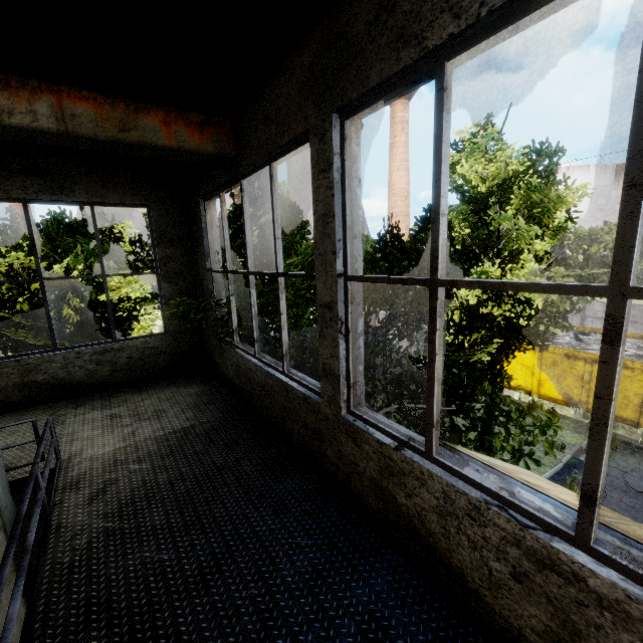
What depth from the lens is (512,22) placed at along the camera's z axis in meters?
1.54

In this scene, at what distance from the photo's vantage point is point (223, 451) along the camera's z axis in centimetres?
418

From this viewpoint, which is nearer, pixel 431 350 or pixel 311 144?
pixel 431 350

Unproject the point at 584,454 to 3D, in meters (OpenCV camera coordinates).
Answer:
(8.84, 4.48, 10.81)

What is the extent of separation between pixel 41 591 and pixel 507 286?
13.0 feet

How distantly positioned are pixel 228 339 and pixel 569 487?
402 inches

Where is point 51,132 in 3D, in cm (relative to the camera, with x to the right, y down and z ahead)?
(-267, -187, 318)

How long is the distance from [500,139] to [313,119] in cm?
780

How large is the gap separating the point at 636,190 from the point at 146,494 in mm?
4503

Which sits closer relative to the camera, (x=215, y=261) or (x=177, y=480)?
(x=177, y=480)

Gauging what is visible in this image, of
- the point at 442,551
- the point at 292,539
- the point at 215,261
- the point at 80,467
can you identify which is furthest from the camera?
the point at 215,261

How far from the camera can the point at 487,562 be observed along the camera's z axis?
6.59 ft

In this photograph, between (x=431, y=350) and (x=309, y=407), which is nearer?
(x=431, y=350)

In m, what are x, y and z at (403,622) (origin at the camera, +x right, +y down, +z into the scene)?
(0.55, 2.03, 2.16)

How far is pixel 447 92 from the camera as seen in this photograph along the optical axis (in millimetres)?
1886

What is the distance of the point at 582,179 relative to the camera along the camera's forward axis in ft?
140

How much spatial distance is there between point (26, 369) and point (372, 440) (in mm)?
6273

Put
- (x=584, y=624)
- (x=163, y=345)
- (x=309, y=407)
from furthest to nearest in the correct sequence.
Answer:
(x=163, y=345) → (x=309, y=407) → (x=584, y=624)

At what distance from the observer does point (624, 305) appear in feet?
4.46

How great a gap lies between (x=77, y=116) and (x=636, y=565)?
5.39 m

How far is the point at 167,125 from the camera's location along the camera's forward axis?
3.73m

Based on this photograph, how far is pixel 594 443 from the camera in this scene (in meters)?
1.52

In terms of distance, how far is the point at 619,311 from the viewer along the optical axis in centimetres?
138
